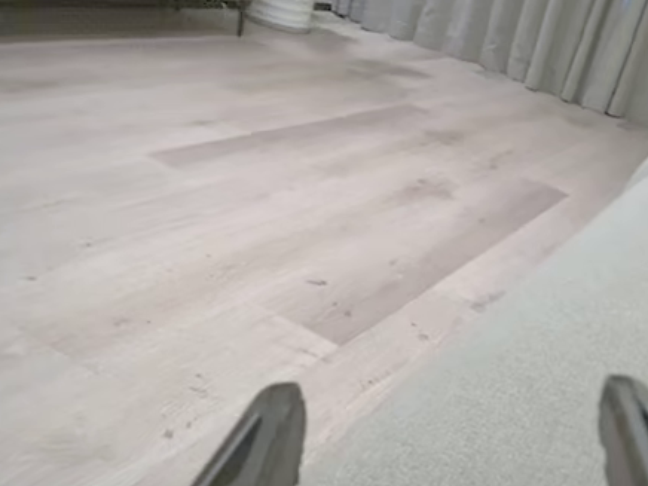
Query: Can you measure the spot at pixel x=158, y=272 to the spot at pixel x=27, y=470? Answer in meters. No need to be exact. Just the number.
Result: 0.47
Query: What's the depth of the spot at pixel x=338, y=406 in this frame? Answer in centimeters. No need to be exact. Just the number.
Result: 100
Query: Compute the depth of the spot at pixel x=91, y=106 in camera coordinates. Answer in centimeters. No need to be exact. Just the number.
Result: 193
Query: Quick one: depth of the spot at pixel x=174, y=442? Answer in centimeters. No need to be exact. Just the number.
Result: 91
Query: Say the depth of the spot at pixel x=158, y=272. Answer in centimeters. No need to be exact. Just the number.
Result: 126
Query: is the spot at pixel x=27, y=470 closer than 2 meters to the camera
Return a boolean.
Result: true
